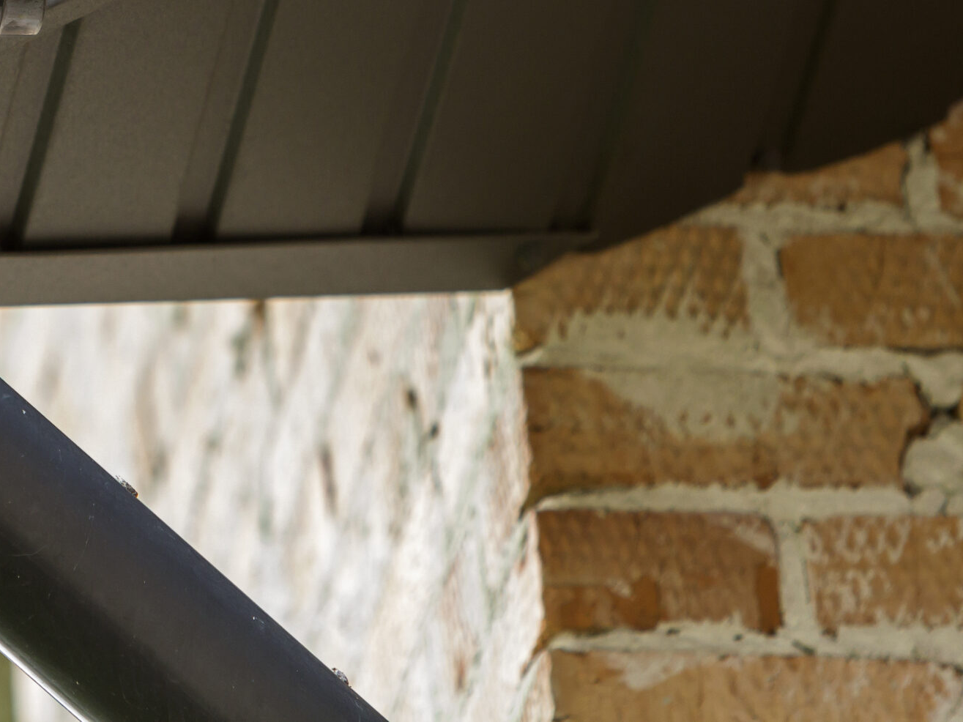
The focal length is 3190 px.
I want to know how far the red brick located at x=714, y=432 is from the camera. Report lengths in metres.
1.84 m.
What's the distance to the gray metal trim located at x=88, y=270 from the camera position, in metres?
1.76 m.
